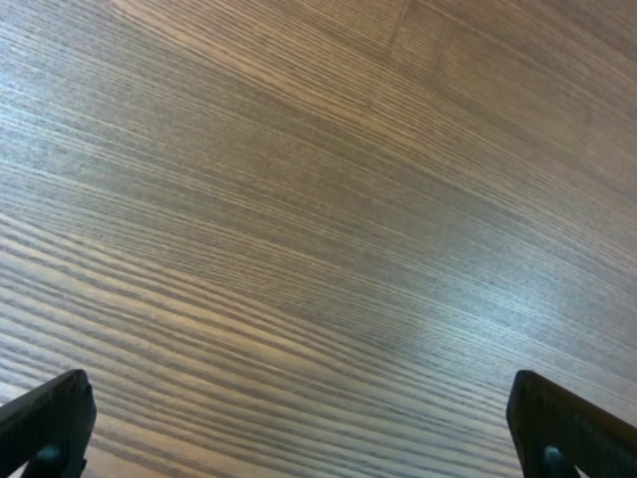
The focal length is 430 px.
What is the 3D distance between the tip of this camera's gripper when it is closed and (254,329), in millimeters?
171

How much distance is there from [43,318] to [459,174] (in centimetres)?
27.1

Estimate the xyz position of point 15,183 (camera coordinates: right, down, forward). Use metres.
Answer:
(-0.159, -0.029, 0.220)

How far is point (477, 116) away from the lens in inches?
11.96

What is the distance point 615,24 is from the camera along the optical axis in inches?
13.34

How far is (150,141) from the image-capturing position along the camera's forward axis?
23.9cm

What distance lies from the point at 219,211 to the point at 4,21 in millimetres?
146

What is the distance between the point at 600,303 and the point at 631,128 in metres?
0.142

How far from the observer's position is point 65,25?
0.224 metres

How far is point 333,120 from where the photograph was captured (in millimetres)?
272

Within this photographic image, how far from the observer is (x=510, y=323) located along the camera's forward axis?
0.318 meters

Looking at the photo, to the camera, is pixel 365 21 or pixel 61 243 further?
pixel 365 21

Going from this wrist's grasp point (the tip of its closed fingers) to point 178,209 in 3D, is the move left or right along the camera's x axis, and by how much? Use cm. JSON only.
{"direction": "left", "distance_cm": 7.7}

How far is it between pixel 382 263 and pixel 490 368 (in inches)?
4.57

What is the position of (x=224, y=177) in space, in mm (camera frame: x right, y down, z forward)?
(-55, -36, 252)

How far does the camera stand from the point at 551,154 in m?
0.325

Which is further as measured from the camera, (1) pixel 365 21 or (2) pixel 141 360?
(1) pixel 365 21

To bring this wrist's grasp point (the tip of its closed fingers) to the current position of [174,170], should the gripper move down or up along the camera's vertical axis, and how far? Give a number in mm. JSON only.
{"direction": "up", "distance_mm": 73}

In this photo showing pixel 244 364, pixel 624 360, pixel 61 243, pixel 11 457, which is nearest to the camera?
pixel 11 457

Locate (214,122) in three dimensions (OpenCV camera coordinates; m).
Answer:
(-0.061, -0.068, 0.249)

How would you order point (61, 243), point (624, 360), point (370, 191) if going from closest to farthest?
point (61, 243) < point (370, 191) < point (624, 360)

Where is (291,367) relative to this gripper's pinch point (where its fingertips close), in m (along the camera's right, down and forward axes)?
(-0.013, 0.046, 0.173)

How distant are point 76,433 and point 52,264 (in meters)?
0.170

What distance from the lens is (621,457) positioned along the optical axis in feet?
0.212

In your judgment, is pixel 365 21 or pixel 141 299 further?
pixel 365 21

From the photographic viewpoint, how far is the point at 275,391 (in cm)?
26.6

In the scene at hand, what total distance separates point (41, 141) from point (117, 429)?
164 mm
